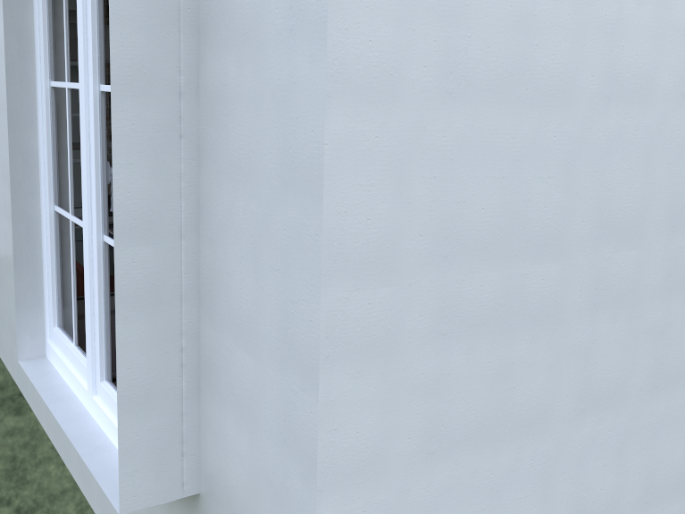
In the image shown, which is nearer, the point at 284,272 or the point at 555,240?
the point at 284,272

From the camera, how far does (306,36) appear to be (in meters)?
1.76

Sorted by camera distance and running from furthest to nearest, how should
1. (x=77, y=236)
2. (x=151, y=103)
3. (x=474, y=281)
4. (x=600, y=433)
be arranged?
(x=77, y=236) → (x=600, y=433) → (x=151, y=103) → (x=474, y=281)

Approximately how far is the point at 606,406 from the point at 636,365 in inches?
6.6

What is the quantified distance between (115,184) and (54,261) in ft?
4.94

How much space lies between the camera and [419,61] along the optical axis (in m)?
1.84

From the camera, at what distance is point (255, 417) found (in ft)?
7.13

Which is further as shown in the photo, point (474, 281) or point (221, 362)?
point (221, 362)

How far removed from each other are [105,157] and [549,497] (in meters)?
1.88

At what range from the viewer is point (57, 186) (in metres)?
3.52

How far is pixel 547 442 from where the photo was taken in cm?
238

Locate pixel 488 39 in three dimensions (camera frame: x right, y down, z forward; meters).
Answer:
(0.36, -0.54, 1.95)

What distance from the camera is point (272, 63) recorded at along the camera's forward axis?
1.91 meters

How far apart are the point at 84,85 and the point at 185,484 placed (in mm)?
1431

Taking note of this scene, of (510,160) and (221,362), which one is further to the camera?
(221,362)

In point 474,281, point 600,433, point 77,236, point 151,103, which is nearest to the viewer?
point 474,281

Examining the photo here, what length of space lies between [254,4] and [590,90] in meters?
0.96

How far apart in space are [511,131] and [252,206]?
70 cm

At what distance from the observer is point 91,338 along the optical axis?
9.92ft

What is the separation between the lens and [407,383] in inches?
79.7

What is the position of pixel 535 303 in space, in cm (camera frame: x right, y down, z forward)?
(54, 13, 223)

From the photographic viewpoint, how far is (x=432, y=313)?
2023 mm

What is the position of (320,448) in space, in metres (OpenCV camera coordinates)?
(-0.05, 0.45, 1.91)
